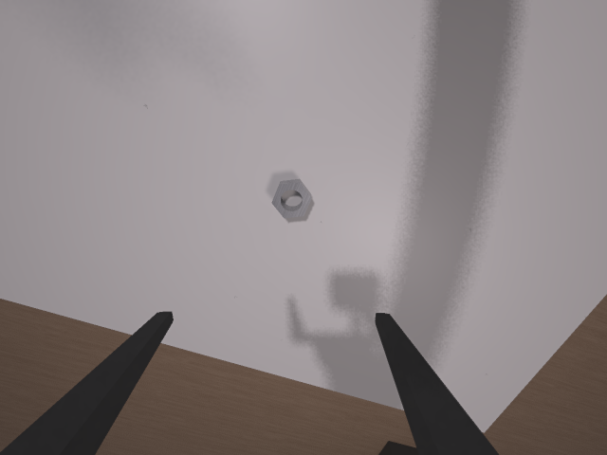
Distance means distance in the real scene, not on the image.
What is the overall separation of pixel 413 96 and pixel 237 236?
9.79 inches

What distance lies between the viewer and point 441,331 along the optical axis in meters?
0.387

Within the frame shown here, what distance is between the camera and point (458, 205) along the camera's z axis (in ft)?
1.062

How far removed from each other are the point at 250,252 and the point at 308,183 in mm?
113

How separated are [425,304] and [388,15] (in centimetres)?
33.5

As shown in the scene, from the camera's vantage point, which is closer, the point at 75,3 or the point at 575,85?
the point at 75,3

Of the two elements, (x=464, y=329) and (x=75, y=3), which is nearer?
(x=75, y=3)

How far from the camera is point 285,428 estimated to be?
1603 mm

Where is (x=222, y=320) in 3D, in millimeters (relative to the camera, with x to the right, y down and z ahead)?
(-112, 129, 380)

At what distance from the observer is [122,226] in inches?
13.07

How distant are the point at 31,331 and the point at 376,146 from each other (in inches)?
73.67

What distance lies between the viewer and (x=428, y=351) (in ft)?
1.310

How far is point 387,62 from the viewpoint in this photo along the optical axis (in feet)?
0.895

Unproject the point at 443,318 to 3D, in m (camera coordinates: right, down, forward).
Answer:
(0.193, 0.126, 0.380)

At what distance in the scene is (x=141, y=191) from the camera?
317 mm

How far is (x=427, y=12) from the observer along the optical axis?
0.259m

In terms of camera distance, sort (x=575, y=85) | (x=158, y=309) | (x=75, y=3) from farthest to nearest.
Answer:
(x=158, y=309) > (x=575, y=85) > (x=75, y=3)
